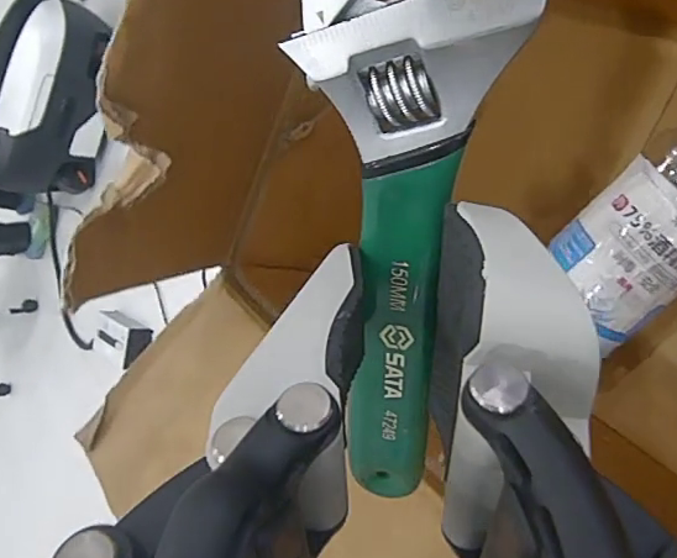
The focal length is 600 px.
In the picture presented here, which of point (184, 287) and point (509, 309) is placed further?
point (184, 287)

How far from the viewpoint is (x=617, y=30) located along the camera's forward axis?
0.328 metres

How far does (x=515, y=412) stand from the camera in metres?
0.081

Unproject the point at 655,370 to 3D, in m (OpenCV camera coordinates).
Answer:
(0.170, 0.051, 0.306)

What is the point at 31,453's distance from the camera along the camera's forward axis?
2.489m

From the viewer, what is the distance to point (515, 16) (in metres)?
0.100

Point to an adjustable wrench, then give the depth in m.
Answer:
(414,119), 0.110 m

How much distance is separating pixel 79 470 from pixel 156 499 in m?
2.421

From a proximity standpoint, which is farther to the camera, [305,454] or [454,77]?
[454,77]

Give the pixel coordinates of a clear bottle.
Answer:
(676, 224)

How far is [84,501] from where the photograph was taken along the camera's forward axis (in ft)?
7.201

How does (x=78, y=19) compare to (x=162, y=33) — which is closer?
(x=162, y=33)

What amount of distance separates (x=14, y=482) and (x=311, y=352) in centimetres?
293.9

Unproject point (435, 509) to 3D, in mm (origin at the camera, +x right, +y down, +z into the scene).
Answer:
(34, 85, 219)

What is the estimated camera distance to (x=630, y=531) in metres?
0.073

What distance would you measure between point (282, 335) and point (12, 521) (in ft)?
9.754

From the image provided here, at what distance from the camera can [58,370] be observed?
2.390 meters

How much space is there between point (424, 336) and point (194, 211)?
0.614ft

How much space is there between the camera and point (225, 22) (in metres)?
0.247
